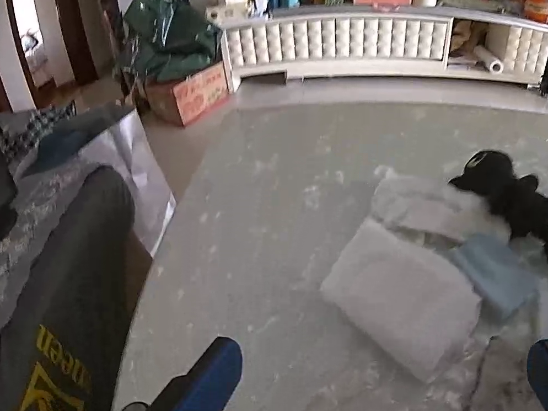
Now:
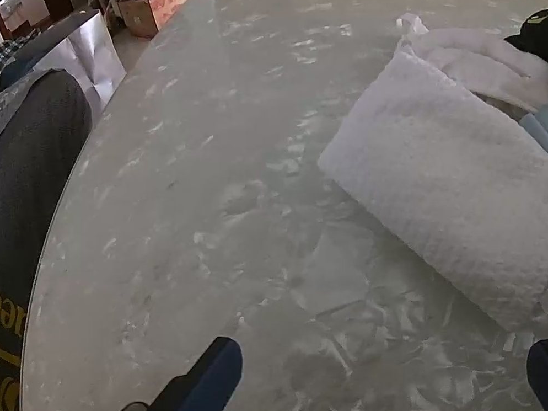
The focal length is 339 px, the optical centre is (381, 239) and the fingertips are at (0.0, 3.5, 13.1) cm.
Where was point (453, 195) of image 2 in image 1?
[395, 309]
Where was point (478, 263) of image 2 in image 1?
[407, 347]
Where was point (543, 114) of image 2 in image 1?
[469, 243]
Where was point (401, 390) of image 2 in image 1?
out of view
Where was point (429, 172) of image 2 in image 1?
[382, 296]
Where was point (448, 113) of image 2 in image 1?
[395, 260]
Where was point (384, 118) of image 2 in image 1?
[357, 265]
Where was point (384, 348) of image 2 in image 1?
[356, 392]
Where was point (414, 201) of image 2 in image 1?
[373, 312]
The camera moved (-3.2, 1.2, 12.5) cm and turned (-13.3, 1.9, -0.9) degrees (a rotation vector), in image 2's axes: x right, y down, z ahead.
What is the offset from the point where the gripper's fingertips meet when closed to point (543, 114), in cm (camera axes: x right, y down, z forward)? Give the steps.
Match in image 1: (469, 243)
Lens distortion: too large to triangulate
Depth: about 20.5 cm
Right of the camera: about 11.3 cm
Down from the camera: about -8.7 cm
From the fingertips = (right, down, depth) - fingertips = (11.3, -8.7, 20.5) - (0.0, 3.5, 13.1) = (11.3, -12.2, 7.4) cm
If I closed now, would that point be between the fingertips? no
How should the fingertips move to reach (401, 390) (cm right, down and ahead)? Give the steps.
Match in image 1: out of view, so can't triangulate
Depth: about 13.5 cm
Right of the camera: about 0.9 cm
Down from the camera: about 6.5 cm
From the fingertips = (right, down, depth) - fingertips = (0.9, 6.5, 13.5) - (0.0, 3.5, 13.1) = (0.9, 3.0, 0.4) cm
If I closed now, would that point be between the fingertips? no
